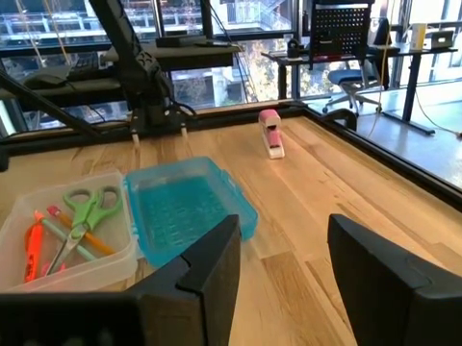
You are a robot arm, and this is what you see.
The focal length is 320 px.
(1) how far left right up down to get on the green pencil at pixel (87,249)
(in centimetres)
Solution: Left 20.9 cm, down 15.3 cm.
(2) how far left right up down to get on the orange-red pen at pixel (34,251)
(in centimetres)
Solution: Left 27.0 cm, down 15.4 cm.
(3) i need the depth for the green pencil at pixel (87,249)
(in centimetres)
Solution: Approximately 36.3 cm.
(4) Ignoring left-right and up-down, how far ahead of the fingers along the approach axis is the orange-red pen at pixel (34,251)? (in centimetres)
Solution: Approximately 21.0 cm.
